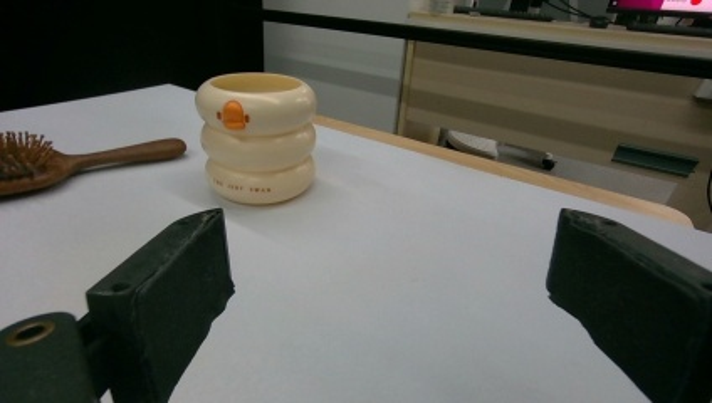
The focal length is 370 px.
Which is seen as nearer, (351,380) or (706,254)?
(351,380)

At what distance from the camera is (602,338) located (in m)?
0.079

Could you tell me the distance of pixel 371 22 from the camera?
3.790 ft

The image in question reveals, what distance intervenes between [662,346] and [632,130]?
4.702ft

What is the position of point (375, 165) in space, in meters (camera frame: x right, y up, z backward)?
(0.024, 0.041, -0.422)

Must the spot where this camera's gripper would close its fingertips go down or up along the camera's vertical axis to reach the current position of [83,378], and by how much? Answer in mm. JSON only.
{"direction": "down", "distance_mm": 16}

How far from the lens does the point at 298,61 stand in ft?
5.599

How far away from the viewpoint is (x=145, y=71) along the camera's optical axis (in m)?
1.443

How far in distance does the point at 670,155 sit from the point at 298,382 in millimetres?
1443

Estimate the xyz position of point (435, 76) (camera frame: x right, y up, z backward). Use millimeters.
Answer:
(323, 498, -1454)

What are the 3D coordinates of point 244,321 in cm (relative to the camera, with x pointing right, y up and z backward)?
(-6.5, -7.1, -21.5)

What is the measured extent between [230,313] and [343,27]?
1175mm

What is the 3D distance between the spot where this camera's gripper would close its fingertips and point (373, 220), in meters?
0.208

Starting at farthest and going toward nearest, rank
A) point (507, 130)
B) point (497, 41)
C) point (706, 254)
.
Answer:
point (507, 130)
point (497, 41)
point (706, 254)

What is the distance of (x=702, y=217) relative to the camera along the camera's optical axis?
1.175 meters

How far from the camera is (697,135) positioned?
1102 mm

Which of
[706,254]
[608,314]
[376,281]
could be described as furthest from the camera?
[706,254]

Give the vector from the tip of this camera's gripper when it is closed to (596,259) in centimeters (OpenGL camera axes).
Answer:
(4.4, -0.6, 3.3)

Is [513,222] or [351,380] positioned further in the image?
[513,222]

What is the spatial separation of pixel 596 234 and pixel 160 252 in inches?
3.61

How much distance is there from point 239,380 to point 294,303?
58 millimetres

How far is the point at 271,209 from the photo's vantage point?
0.325 metres

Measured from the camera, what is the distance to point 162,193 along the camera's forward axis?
335 mm

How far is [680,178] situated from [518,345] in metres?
1.362

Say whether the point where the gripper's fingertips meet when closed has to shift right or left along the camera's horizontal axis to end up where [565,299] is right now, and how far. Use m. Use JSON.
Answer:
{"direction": "right", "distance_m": 0.044}

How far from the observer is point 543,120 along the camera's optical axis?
1.320 meters

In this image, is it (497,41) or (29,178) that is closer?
(29,178)
